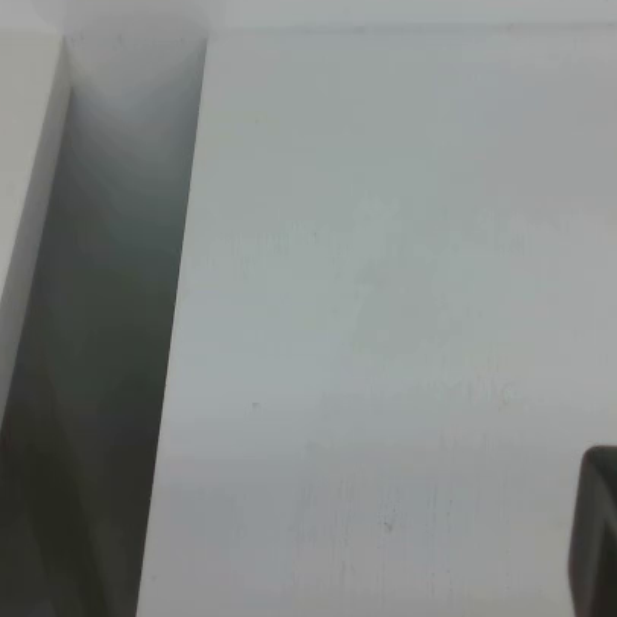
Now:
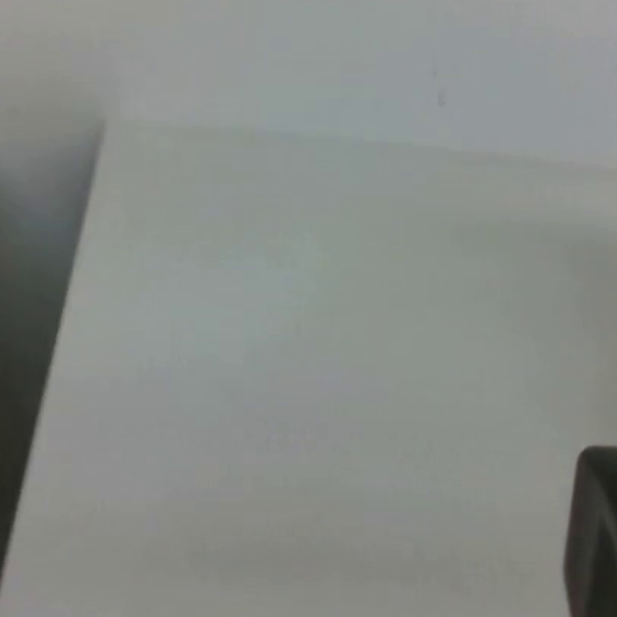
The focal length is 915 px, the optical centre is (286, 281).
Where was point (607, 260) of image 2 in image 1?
out of view
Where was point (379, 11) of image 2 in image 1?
out of view
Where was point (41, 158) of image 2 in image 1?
[146, 87]
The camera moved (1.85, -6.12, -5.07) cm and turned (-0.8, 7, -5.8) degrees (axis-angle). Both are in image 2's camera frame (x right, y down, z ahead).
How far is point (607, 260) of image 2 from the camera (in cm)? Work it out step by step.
In image 1: out of view, so can't triangulate
Depth ≈ 60.7 cm
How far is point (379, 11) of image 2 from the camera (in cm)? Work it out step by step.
In image 1: out of view, so can't triangulate
Depth ≈ 55.8 cm
